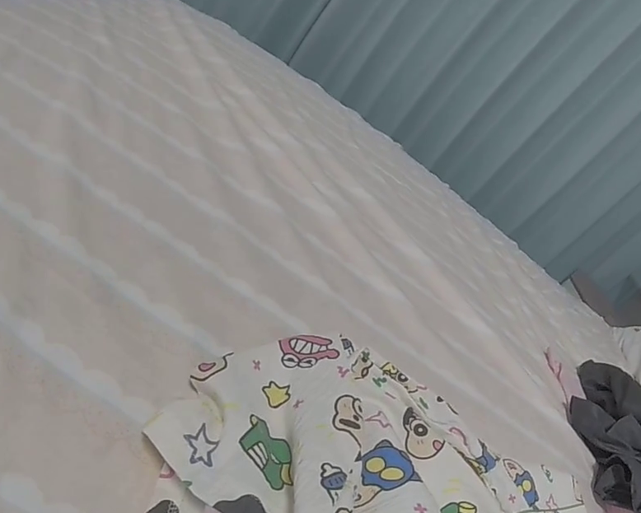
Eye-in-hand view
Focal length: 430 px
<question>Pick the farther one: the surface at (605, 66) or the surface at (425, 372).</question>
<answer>the surface at (605, 66)</answer>
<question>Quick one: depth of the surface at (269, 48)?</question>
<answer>1.42m</answer>
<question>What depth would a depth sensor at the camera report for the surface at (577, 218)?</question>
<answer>1.43m</answer>
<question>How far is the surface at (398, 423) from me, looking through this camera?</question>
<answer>0.30m</answer>
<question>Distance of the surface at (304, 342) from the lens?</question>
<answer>0.33m</answer>
